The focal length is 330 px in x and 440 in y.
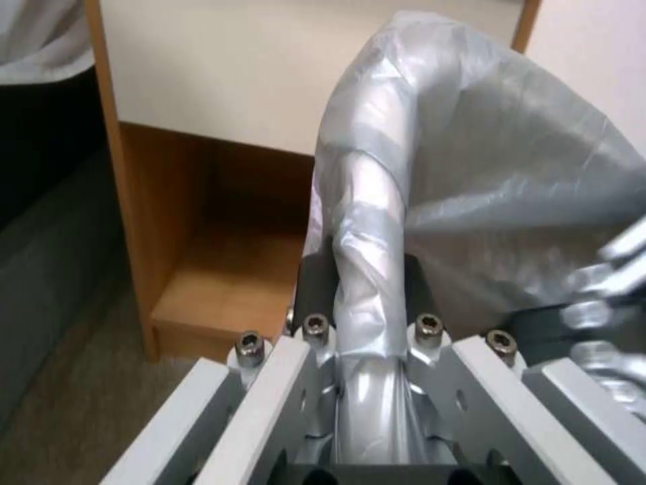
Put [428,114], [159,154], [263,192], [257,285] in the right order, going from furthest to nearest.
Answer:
1. [263,192]
2. [257,285]
3. [159,154]
4. [428,114]

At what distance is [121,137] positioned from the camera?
1.094 ft

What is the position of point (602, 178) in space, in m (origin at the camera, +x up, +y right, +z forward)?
(0.020, 0.119, 0.138)

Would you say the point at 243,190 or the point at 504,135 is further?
the point at 243,190

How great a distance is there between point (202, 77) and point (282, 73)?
0.08 meters

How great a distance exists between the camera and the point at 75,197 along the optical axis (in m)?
0.46

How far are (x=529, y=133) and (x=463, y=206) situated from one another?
0.03m

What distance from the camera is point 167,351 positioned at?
48.5 centimetres

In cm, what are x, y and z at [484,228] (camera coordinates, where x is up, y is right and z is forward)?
(0.5, 7.6, 15.6)

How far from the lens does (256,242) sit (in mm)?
578

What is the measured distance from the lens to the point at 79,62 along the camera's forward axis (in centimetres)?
33.8

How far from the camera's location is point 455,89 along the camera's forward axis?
12.0 cm

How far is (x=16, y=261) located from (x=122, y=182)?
0.511ft

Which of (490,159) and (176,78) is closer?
(490,159)

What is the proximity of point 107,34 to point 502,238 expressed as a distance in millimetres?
339

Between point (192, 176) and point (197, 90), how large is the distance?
0.848 feet

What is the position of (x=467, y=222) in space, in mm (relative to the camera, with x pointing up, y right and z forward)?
(7, 68, 155)

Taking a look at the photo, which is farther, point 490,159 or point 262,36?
point 262,36

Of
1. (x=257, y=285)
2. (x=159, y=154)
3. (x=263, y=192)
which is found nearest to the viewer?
(x=159, y=154)

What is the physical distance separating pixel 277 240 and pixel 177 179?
182 millimetres

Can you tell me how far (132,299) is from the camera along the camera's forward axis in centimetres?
54.0

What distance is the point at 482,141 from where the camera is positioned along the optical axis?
0.438 feet

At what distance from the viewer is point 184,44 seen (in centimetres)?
29.1
